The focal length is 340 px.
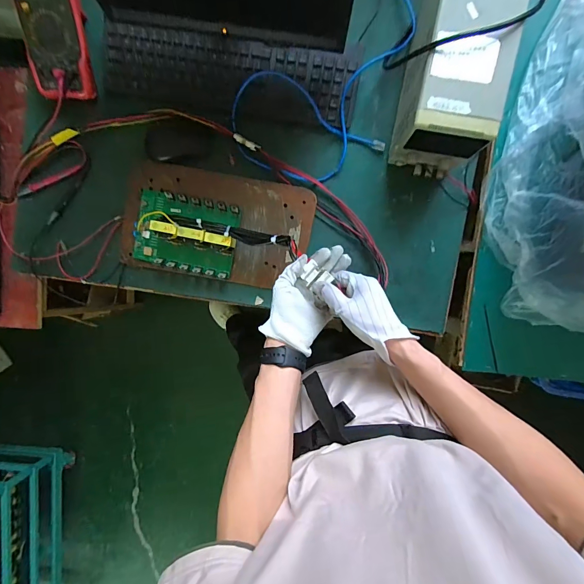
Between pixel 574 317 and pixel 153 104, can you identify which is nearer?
pixel 574 317

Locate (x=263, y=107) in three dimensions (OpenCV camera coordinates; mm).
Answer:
(-49, -313, 609)

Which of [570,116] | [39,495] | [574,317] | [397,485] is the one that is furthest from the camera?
[39,495]

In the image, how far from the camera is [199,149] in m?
0.63

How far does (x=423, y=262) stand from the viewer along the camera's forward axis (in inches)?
24.60

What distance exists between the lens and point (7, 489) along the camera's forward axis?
1125 millimetres

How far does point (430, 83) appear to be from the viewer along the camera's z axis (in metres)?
0.46

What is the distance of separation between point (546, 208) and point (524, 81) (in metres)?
0.24

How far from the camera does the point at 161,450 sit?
142.3 centimetres

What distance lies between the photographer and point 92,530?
1.43m

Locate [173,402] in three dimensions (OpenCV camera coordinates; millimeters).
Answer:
(-519, 488, 1463)

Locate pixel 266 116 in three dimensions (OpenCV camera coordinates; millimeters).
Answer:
(-44, -301, 615)

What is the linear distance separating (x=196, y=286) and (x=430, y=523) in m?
0.52

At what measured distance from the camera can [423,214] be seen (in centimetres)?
62.4

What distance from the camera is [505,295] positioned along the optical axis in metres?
0.59

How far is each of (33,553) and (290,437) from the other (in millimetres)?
1557

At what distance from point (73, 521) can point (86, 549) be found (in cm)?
14.6

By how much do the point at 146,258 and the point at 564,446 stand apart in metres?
1.94

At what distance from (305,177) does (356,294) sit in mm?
279

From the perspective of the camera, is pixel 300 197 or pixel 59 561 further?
pixel 59 561

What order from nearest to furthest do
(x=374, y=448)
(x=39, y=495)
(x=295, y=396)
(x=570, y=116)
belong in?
(x=374, y=448) < (x=295, y=396) < (x=570, y=116) < (x=39, y=495)

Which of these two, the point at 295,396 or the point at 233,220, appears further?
the point at 233,220

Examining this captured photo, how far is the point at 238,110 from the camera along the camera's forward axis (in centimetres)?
61.9
